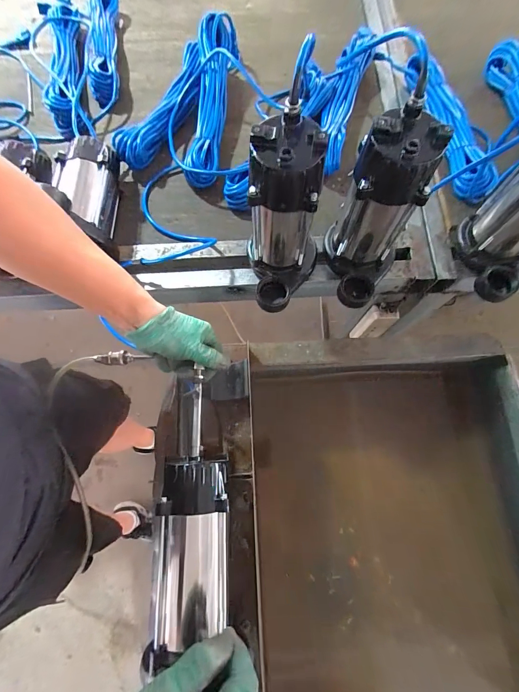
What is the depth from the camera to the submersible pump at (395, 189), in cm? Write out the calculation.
Edges: (421, 99), (343, 305)
Actual size parallel to the image plane ≈ 31.4 cm
Apparent size = √((421 - 343)² + (305 - 99)²) = 220 px
Focal length ≈ 320 px
Depth = focal length · actual size / apparent size = 320 · 31.4 / 220 = 45.7 cm
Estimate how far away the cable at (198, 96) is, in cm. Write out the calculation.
Edges: (234, 26), (128, 167)
Actual size parallel to the image plane ≈ 35.6 cm
Apparent size = √((234 - 128)² + (167 - 26)²) = 176 px
Depth = focal length · actual size / apparent size = 320 · 35.6 / 176 = 64.7 cm
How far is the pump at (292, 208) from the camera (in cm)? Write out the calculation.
Edges: (298, 105), (280, 311)
Actual size parallel to the image plane ≈ 29.6 cm
Apparent size = √((298 - 280)² + (311 - 105)²) = 207 px
Depth = focal length · actual size / apparent size = 320 · 29.6 / 207 = 45.8 cm
